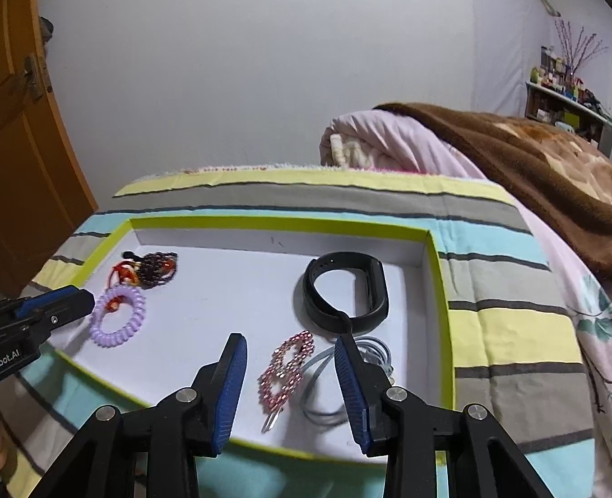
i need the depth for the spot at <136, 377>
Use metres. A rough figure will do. The camera sees the spot at <136, 377> at a depth of 0.14 metres.
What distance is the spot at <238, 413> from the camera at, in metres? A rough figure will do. The spot at <238, 413> lies at roughly 0.13 metres from the camera.
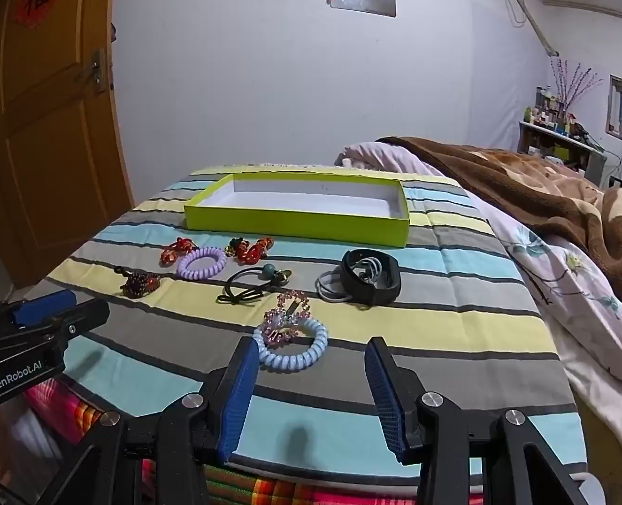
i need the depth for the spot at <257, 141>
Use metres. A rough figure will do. The camera sees the spot at <257, 141> at a depth of 1.39 metres.
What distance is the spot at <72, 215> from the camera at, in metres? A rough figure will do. The spot at <72, 215> lies at roughly 0.97 metres from the camera.
